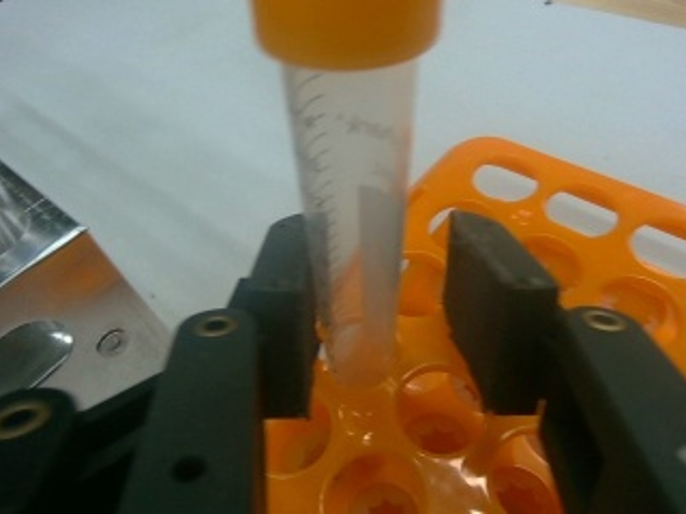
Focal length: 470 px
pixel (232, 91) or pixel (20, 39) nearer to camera Going with pixel (232, 91).
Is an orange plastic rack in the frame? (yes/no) Yes
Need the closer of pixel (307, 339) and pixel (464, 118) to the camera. Pixel (307, 339) is closest.
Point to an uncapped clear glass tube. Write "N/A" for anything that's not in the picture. N/A
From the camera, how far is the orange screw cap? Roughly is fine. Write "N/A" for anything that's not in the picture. It's about 0.04 metres away.
